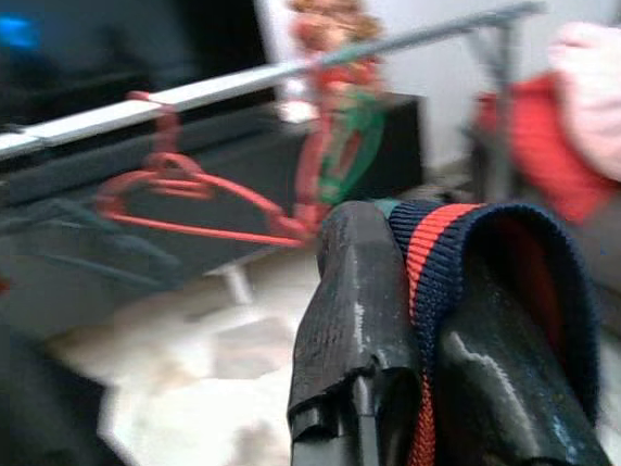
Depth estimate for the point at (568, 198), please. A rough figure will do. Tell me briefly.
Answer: Approximately 94 centimeters.
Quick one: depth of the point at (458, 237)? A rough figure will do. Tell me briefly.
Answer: That's 6 centimeters.
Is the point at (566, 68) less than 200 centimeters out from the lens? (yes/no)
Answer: Yes.
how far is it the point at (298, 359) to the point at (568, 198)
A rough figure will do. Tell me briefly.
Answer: Best guess: 105 centimeters.
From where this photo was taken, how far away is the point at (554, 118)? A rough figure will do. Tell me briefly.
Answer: Around 94 centimeters.
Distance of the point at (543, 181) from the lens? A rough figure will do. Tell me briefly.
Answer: Roughly 96 centimeters from the viewpoint.
